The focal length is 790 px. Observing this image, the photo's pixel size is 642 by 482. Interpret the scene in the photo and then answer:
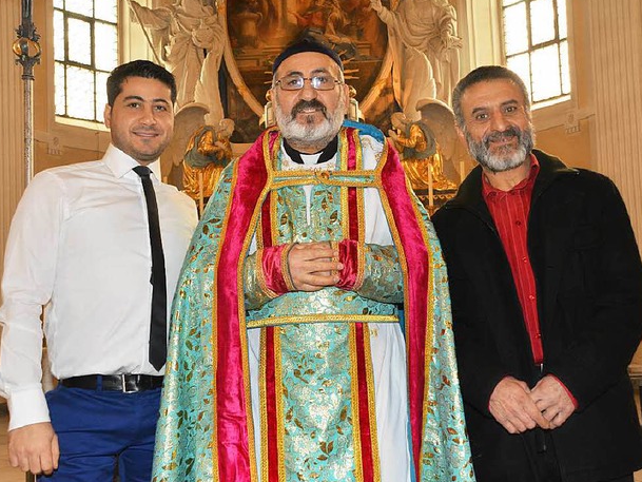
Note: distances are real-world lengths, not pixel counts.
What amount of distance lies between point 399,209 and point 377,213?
0.39 feet

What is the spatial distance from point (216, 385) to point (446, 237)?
999mm

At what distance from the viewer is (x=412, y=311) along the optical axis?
8.88ft

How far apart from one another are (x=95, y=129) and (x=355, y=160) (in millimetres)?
12160

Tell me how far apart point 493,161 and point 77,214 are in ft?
5.00

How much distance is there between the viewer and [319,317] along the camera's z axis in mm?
2735

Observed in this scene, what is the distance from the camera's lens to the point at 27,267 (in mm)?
2741

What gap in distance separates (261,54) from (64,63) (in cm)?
358

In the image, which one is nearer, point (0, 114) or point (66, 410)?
point (66, 410)

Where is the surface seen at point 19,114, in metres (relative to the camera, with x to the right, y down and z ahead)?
(-4.44, -1.86, 11.67)

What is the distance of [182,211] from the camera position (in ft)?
10.3

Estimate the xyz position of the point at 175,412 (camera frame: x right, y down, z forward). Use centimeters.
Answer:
(-48, 57, 264)

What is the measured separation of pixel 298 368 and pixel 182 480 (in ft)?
1.75

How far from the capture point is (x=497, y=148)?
2.91m

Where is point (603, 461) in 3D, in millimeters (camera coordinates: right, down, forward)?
(906, 707, 2545)

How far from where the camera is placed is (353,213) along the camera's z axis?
289cm

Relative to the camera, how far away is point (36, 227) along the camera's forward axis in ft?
9.14

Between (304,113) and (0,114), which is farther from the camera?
(0,114)

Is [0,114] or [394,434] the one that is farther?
[0,114]

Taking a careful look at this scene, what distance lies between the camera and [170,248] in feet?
9.85

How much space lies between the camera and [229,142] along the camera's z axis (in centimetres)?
1378

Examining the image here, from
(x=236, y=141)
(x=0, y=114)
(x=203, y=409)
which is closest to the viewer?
(x=203, y=409)

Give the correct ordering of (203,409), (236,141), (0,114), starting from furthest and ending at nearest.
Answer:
(236,141) > (0,114) > (203,409)
